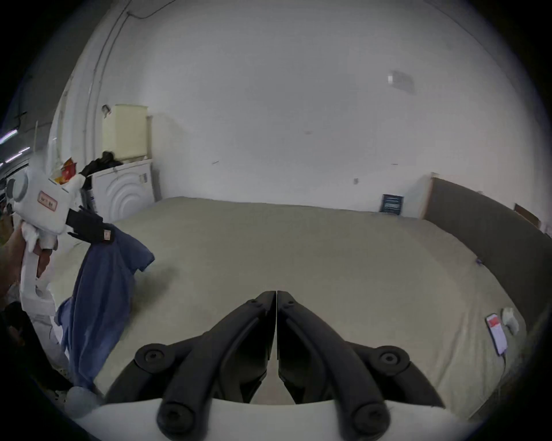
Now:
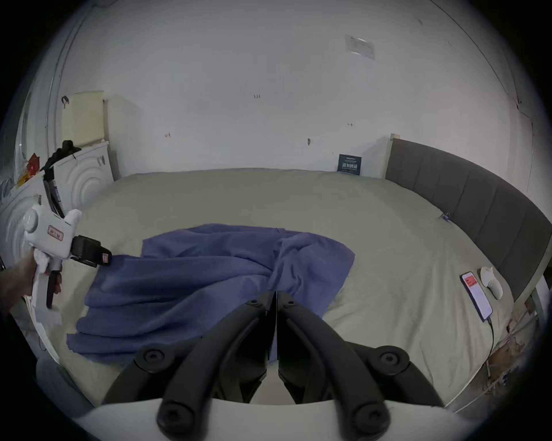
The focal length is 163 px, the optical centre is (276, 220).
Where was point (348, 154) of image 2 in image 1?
[391, 194]
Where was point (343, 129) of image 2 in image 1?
[387, 169]
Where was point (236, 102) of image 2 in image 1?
[286, 137]
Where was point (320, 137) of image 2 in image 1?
[366, 177]
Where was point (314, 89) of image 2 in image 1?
[361, 128]
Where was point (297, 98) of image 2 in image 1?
[345, 137]
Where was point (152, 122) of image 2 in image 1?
[199, 147]
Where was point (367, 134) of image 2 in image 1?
[409, 173]
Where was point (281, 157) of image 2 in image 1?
[328, 196]
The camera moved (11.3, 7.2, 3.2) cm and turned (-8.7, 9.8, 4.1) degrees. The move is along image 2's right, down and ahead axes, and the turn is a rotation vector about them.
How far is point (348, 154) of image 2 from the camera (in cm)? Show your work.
In image 1: (391, 194)
Lens distortion: too large to triangulate
Depth ≈ 99.2 cm
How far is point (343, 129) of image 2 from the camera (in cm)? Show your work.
In image 1: (387, 169)
Lens distortion: too large to triangulate
Depth ≈ 90.8 cm
